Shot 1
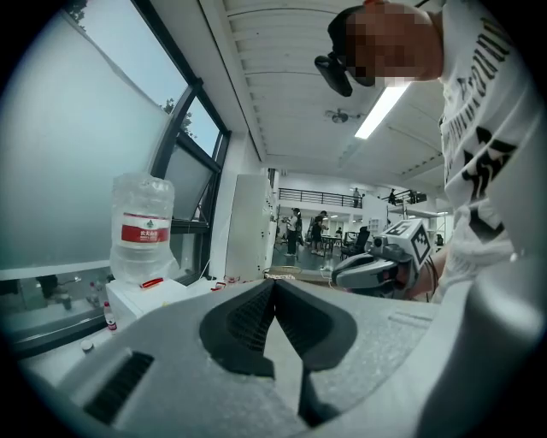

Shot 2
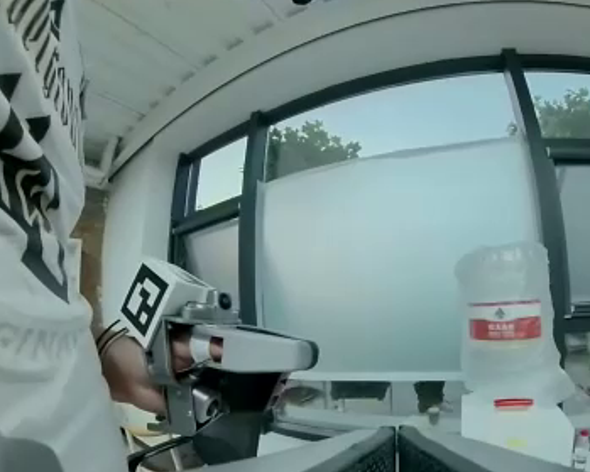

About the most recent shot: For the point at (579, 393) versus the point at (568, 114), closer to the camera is the point at (579, 393).
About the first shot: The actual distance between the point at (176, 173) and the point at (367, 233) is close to 4.1 m.
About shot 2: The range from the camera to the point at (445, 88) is 1.3 m.
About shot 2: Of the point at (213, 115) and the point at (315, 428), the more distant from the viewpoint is the point at (213, 115).
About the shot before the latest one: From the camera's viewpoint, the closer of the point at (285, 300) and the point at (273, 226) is the point at (285, 300).
